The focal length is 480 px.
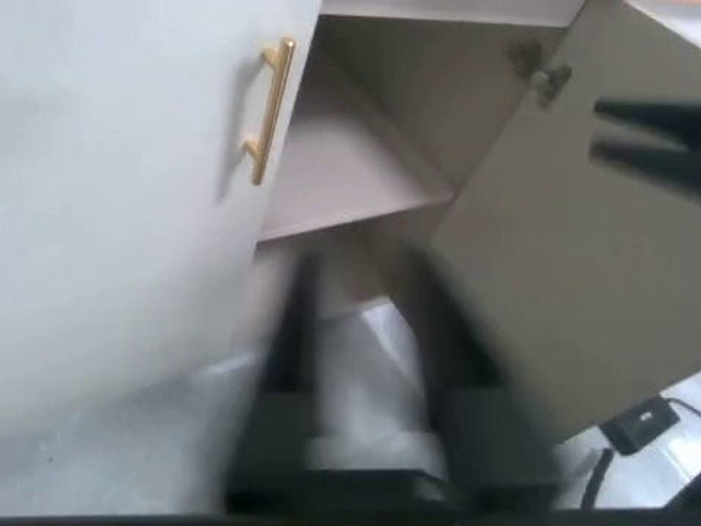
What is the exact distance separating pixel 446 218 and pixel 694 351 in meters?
0.38

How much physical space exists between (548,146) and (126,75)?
0.51 m

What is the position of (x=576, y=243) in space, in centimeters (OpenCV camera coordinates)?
(30.0, -2.6, 65.1)

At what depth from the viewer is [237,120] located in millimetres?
416

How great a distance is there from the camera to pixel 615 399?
689 millimetres

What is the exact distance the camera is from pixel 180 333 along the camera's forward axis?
0.66 m

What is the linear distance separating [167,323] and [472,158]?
0.50 metres

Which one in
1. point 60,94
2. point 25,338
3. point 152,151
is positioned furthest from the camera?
point 25,338

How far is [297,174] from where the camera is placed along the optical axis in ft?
2.20

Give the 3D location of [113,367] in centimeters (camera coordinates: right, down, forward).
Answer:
(-32.6, 14.3, 63.6)

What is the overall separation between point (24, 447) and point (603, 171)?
904 mm

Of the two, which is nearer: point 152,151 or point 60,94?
point 60,94

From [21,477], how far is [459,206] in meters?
0.78

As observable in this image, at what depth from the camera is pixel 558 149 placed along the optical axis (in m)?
0.62

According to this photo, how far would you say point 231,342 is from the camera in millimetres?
791

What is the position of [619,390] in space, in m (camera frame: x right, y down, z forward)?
(0.376, 0.179, 0.681)

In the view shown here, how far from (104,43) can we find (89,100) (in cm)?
4.5

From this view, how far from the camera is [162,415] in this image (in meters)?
0.81

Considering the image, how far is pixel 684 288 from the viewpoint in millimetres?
577

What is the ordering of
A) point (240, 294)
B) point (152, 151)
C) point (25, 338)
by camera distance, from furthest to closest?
1. point (240, 294)
2. point (25, 338)
3. point (152, 151)

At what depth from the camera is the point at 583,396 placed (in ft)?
2.39

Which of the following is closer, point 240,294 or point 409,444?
point 240,294

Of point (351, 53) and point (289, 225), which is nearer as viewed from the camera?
point (289, 225)
